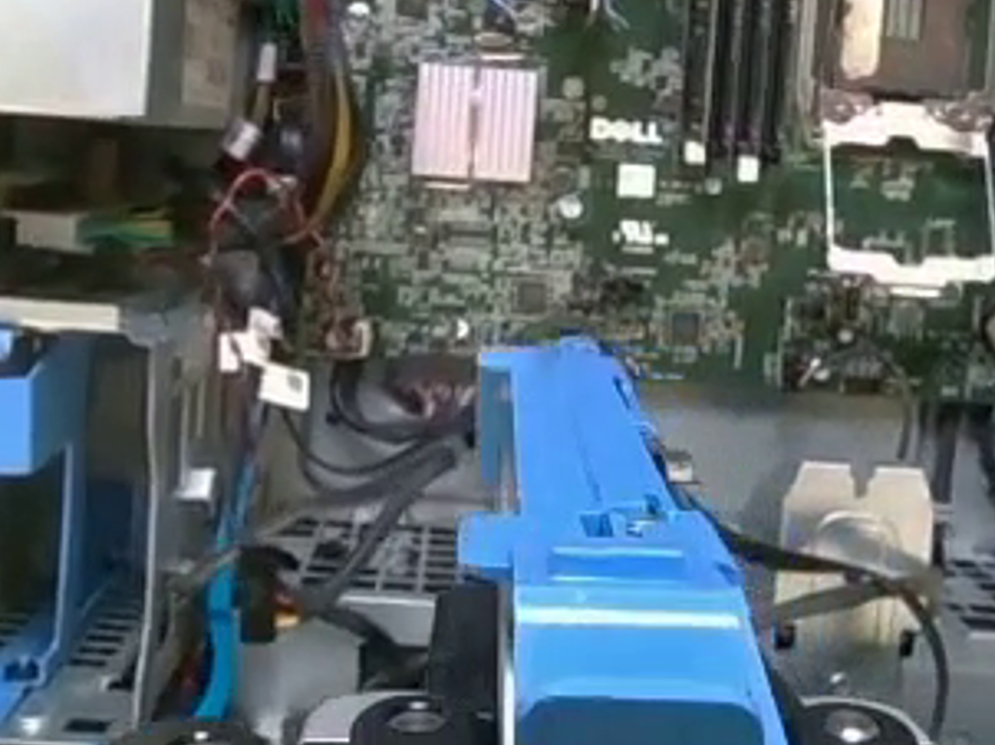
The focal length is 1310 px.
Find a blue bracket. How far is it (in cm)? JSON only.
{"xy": [637, 667], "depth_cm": 9.9}
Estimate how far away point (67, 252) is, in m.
0.412
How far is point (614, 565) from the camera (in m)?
0.114
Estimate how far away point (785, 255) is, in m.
0.496
